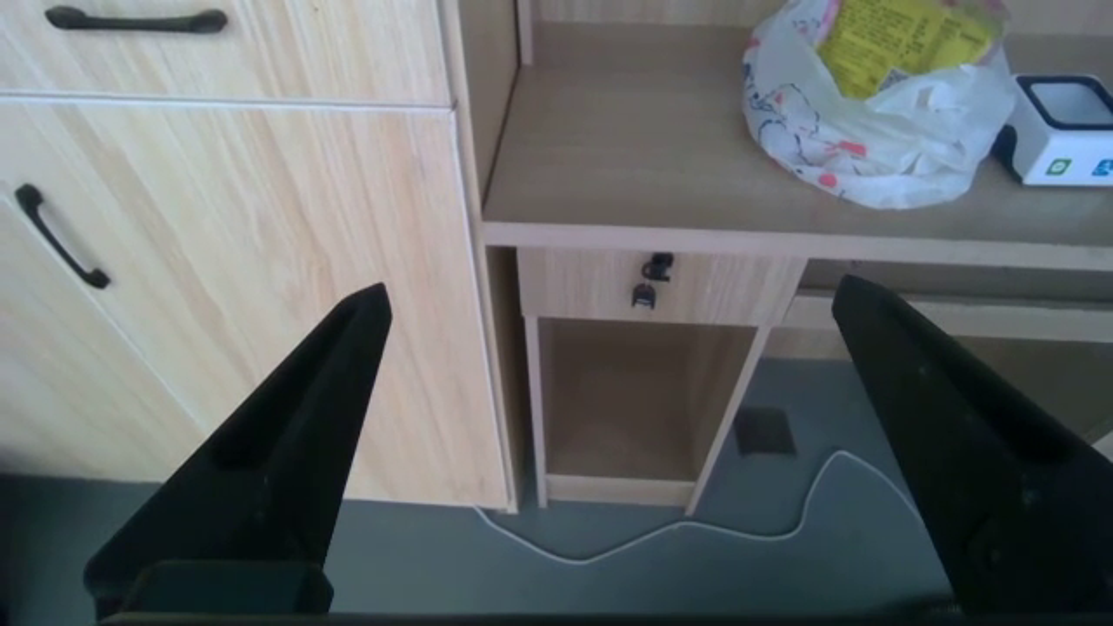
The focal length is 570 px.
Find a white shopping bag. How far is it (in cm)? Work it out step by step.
Position in the image: (891, 148)
Opposite edges: (743, 74), (991, 142)
Span in the image = √((991 − 743)² + (142 − 74)²) = 257 px
True span ≈ 23.7 cm
Distance from the camera = focal length × true span / span in the image = 570 × 23.7 / 257 = 52.6 cm
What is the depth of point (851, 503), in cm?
105.9
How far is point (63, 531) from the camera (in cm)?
99.5
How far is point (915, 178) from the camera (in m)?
0.52
